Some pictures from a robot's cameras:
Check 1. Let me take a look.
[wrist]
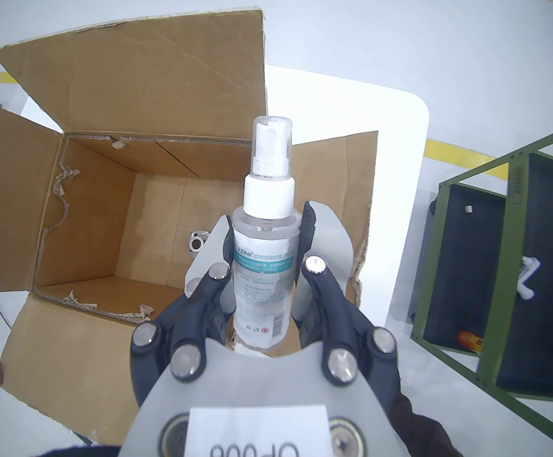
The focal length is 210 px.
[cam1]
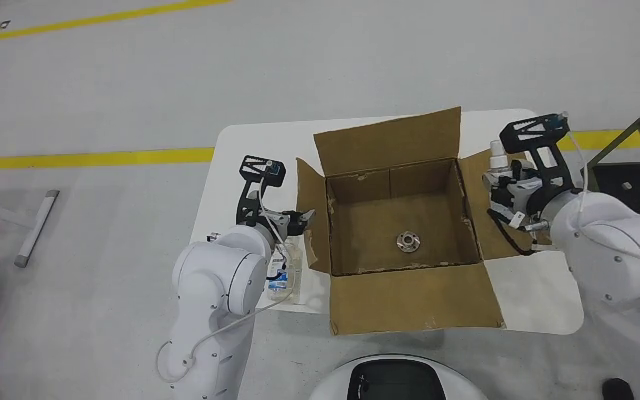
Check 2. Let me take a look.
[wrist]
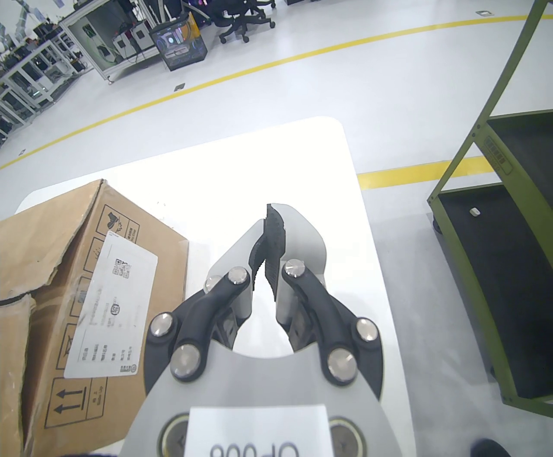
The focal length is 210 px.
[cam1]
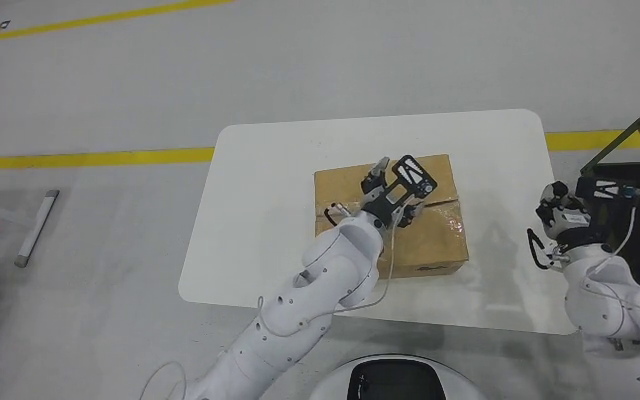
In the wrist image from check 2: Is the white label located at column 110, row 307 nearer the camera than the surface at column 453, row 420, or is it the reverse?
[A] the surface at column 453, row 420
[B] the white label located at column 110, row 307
[B]
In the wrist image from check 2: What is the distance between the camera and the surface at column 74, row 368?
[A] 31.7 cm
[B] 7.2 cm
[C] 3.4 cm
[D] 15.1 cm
[D]
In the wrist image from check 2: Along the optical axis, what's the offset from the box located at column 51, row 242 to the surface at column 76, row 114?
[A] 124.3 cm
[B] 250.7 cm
[B]
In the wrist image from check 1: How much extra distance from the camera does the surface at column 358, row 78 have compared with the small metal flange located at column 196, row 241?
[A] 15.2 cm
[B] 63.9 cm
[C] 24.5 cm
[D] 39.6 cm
[B]
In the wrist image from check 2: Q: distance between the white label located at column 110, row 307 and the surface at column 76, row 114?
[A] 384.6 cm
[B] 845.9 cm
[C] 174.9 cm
[A]
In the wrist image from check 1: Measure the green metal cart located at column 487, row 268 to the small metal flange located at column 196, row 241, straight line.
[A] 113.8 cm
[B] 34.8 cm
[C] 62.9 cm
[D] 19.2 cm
[A]
